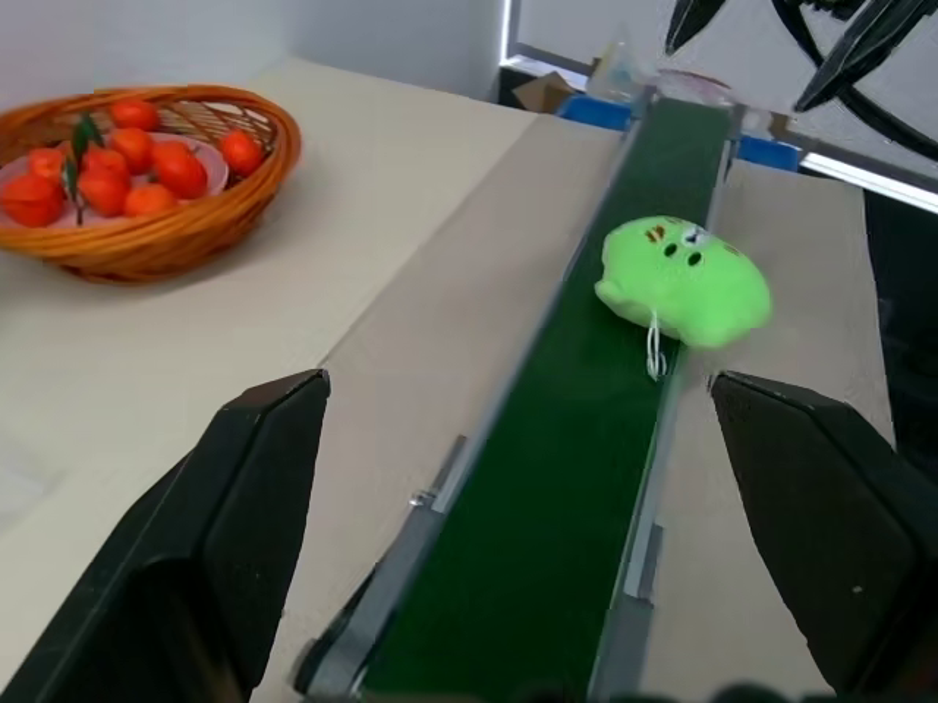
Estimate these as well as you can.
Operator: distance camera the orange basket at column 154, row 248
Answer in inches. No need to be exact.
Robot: The z-distance from the camera to the orange basket at column 154, row 248 is 16 in.
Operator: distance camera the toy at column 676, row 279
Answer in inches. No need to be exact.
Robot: The z-distance from the camera to the toy at column 676, row 279 is 13 in.
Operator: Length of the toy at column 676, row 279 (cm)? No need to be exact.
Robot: The longest visible dimension of the toy at column 676, row 279 is 11 cm.
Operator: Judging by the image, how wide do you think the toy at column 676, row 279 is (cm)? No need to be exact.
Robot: The real width of the toy at column 676, row 279 is roughly 6 cm.
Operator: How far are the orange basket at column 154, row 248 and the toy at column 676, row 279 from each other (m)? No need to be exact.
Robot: distance from the orange basket at column 154, row 248 to the toy at column 676, row 279 is roughly 0.34 m
